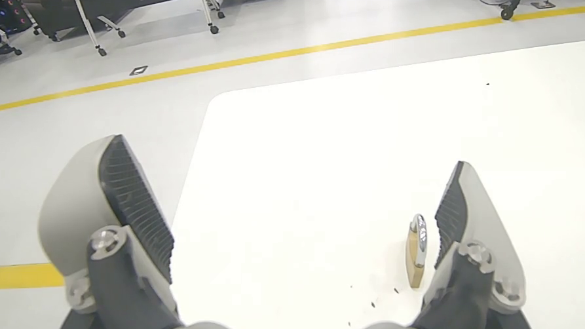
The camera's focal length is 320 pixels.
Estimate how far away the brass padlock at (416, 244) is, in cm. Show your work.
Real span ≈ 6.4 cm
Edges: (414, 288), (418, 214)
Span in pixels = sqrt((418 - 414)^2 + (288 - 214)^2) = 74 px
Distance from the camera = focal length * real span / span in pixels = 320 * 6.4 / 74 = 27.7 cm
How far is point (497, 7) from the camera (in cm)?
208.4
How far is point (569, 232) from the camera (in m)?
0.271
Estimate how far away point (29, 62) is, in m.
2.787
